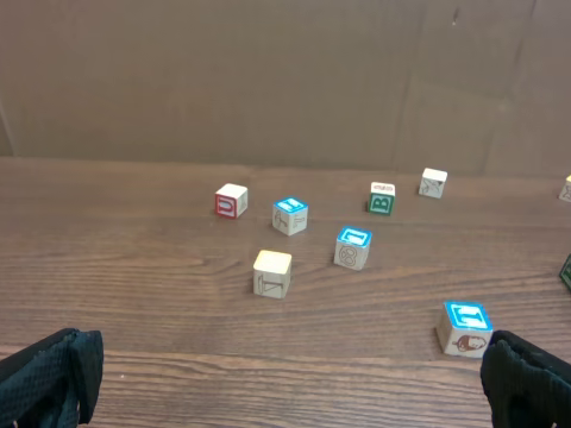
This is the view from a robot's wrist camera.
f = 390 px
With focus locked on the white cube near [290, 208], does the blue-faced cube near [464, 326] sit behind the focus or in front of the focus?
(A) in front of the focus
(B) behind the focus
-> A
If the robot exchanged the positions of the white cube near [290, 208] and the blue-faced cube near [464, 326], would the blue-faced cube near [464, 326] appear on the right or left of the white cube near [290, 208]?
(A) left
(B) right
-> A
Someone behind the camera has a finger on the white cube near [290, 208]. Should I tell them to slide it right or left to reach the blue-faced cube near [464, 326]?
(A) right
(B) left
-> A
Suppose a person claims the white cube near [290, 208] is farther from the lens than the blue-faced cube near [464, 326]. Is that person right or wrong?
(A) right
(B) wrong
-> A
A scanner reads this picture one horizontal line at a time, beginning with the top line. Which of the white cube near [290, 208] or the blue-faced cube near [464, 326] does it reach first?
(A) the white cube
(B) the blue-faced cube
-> A
